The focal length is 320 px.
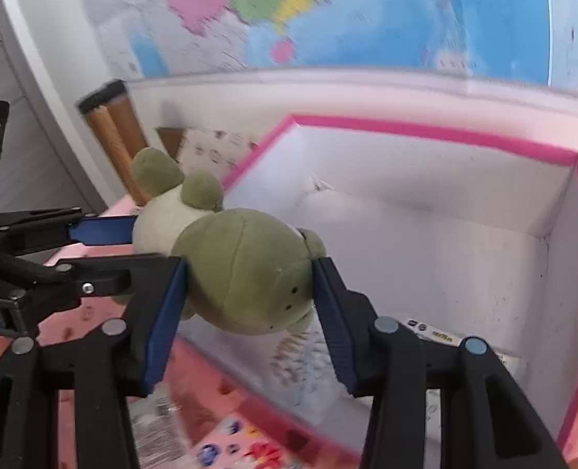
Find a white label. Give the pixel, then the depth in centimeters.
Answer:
(157,446), 19.7 centimeters

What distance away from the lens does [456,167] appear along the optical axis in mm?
253

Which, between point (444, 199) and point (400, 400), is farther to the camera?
point (444, 199)

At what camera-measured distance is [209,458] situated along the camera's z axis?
18.4 centimetres

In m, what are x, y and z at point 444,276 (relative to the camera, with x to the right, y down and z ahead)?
(0.142, 0.042, 0.265)

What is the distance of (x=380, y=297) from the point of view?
272mm

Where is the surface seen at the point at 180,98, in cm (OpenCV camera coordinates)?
(-18.6, -23.4, 49.4)

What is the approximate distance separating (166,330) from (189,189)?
75 mm

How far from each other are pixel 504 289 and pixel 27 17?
5.058 feet

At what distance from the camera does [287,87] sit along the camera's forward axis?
1.133 ft

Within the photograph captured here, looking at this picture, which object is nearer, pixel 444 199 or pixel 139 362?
pixel 139 362

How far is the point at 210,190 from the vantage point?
0.142 meters

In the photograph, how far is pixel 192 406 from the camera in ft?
0.786

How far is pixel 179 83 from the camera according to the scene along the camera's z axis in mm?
464

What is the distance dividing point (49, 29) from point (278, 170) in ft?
3.239

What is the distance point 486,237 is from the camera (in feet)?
0.892

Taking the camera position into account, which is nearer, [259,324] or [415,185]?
[259,324]
